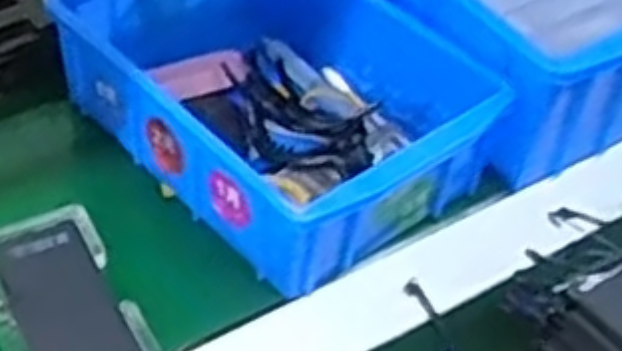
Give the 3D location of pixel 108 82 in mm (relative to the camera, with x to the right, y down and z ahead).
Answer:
(-99, -45, 571)

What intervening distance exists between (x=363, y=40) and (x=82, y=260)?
0.192m

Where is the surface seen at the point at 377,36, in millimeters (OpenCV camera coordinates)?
(33, -70, 613)

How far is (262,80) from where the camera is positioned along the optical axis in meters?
0.606

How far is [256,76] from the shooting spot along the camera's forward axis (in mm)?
605

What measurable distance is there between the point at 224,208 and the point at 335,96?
11.3 centimetres

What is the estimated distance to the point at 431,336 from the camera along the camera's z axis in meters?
0.520

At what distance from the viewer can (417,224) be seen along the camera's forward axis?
0.574 meters

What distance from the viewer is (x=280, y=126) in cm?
59.6

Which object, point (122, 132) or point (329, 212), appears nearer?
point (329, 212)

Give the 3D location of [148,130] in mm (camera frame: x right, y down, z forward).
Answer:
(-78, -22, 561)

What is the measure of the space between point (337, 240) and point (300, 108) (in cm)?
10.7

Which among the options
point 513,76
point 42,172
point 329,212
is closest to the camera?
point 329,212

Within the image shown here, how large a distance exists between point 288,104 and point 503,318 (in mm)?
158

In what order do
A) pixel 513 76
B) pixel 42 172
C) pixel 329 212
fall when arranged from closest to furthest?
pixel 329 212, pixel 513 76, pixel 42 172

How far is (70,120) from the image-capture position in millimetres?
631

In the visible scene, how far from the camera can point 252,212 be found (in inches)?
20.12

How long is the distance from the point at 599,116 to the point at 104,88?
0.239 metres

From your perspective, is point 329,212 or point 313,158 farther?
point 313,158

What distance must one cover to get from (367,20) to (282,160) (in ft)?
0.297

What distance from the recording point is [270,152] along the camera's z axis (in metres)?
0.586

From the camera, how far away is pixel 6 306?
0.507m

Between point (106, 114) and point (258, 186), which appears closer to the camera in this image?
point (258, 186)
